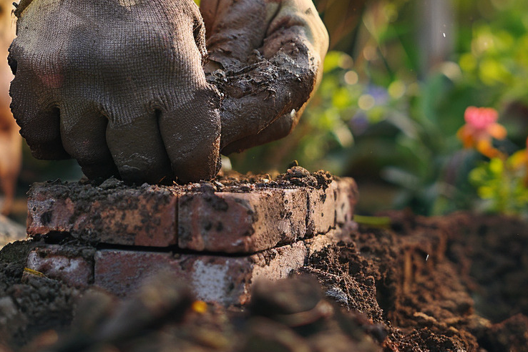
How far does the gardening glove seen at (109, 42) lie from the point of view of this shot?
Close to 47.8 cm.
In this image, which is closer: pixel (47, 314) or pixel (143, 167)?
Pixel (47, 314) is in front.
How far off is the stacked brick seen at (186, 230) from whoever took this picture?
Depth: 46.6 cm.
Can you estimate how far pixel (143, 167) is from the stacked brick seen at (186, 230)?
It's about 4.9 cm.
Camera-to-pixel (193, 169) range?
Close to 49.9 cm.
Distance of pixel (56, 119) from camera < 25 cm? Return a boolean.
false
